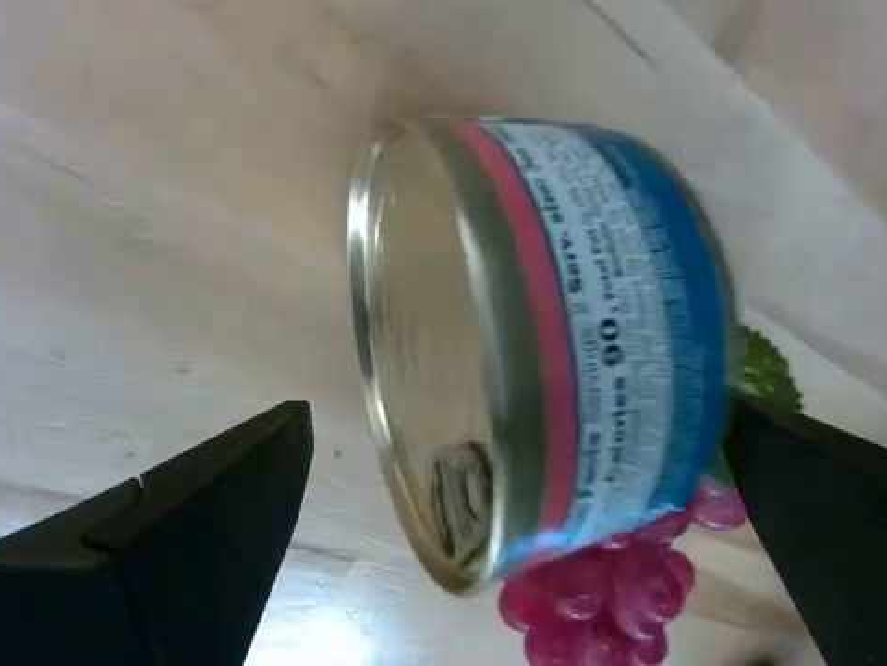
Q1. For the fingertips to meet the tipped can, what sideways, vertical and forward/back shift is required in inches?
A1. 0 inches to the left, 1 inch up, 1 inch back.

